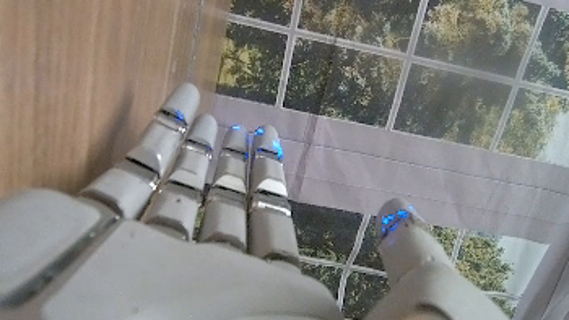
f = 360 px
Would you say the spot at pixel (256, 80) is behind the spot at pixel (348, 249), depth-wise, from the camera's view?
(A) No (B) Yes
A
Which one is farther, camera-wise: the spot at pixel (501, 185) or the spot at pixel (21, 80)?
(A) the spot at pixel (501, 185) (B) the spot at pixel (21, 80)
A
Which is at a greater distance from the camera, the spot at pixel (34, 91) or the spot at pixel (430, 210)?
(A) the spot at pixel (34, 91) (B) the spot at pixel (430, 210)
B
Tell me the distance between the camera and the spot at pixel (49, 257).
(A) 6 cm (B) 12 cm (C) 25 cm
A
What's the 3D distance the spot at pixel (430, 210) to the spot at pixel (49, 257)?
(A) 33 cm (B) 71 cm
B
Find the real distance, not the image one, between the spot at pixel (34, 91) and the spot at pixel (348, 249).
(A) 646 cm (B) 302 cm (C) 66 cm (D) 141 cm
C
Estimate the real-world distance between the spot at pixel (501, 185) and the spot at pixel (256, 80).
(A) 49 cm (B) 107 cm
A
